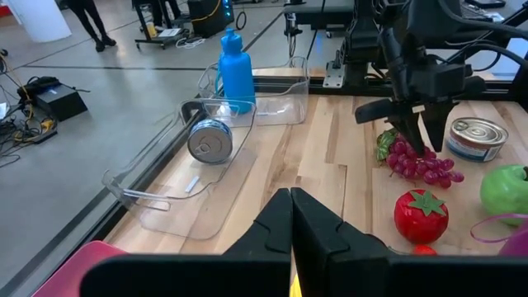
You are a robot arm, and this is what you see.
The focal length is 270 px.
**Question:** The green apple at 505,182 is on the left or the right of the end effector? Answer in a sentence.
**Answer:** Relative to the end effector, the green apple at 505,182 falls on the right.

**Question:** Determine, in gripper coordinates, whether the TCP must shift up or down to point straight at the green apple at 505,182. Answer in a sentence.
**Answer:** To aim directly at the green apple at 505,182, the end effector must shift, in its own frame, down.

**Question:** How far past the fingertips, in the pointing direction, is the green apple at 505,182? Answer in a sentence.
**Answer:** The axial distance from the jaws to the green apple at 505,182 is 22.5 cm.

